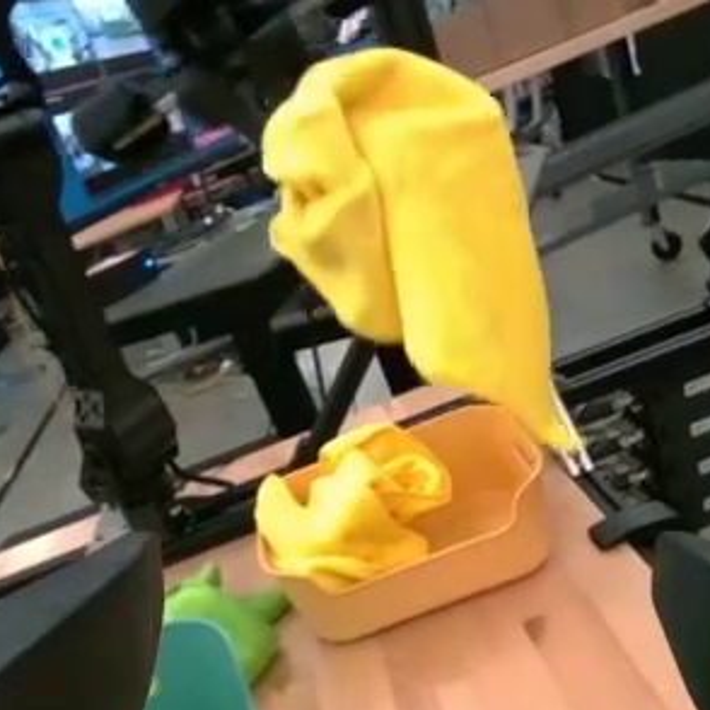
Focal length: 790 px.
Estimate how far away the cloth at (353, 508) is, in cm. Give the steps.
Real size: about 14.4 cm
Edge pixels: (266, 543), (446, 471)
Size in the image = sqrt((446 - 266)^2 + (543 - 471)^2) = 194 px
Depth = focal length * real size / size in the image = 790 * 14.4 / 194 = 58.6 cm
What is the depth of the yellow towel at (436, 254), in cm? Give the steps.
Real size: about 11.2 cm
Edge pixels: (313, 282), (530, 234)
Size in the image = sqrt((530 - 313)^2 + (282 - 234)^2) = 222 px
Depth = focal length * real size / size in the image = 790 * 11.2 / 222 = 39.9 cm
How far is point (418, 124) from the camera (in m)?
0.369
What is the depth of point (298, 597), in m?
0.543
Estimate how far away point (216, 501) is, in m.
0.776
